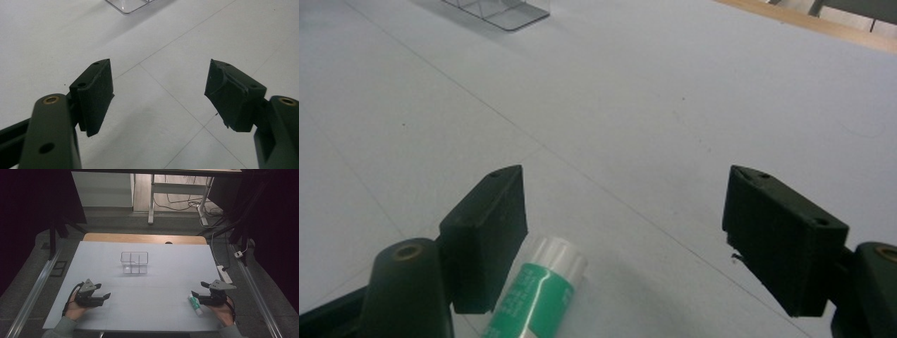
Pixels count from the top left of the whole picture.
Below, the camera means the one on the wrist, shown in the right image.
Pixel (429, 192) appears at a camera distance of 18cm.
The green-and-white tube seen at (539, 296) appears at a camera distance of 12cm.
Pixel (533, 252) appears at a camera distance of 13cm.
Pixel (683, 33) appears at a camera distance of 31cm.
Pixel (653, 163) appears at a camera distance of 19cm.
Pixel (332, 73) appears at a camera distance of 25cm.
